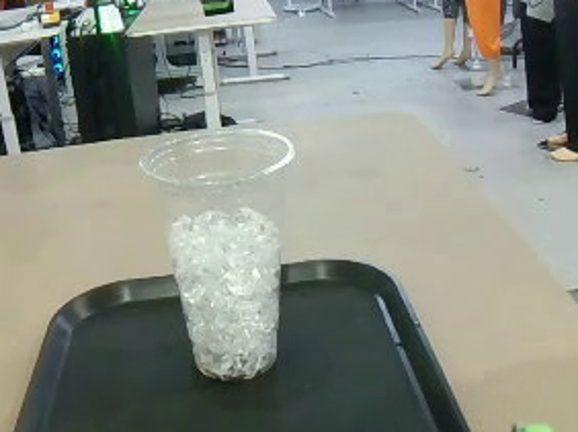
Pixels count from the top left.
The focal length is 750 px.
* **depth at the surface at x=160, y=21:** 2.88 m
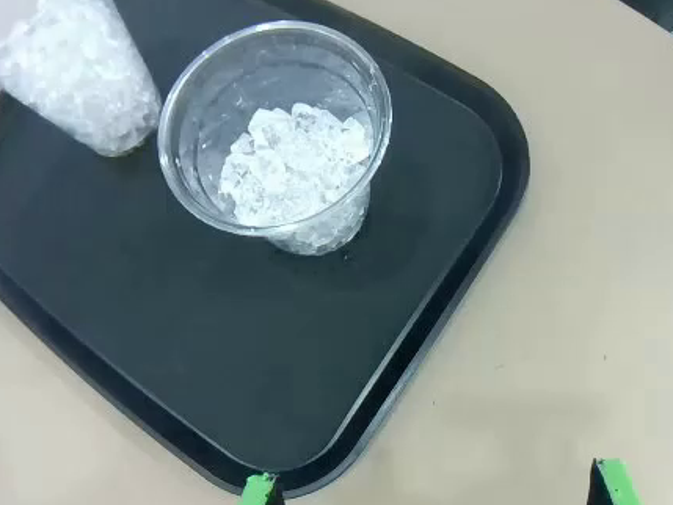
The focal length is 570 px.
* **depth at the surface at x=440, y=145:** 0.31 m
